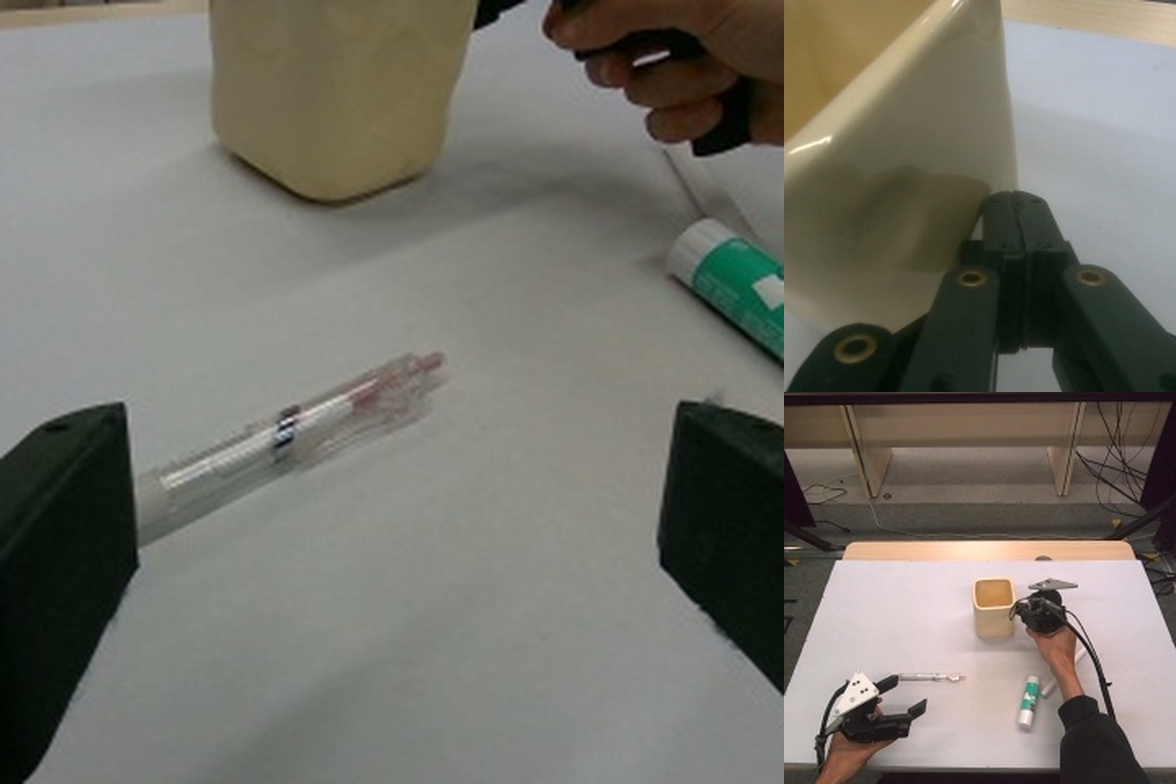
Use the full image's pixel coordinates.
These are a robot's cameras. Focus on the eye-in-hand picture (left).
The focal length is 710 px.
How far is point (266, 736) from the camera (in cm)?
13.6
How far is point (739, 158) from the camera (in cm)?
40.2
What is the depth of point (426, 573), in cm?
16.8
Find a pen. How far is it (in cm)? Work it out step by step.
Location: (305, 432)
Edges: (276, 420), (299, 468)
Size in pixels = √((299 − 276)² + (468 − 420)²) = 53 px
Real size ≈ 1.5 cm
Distance = focal length × real size ÷ size in pixels = 710 × 1.5 ÷ 53 = 20.1 cm
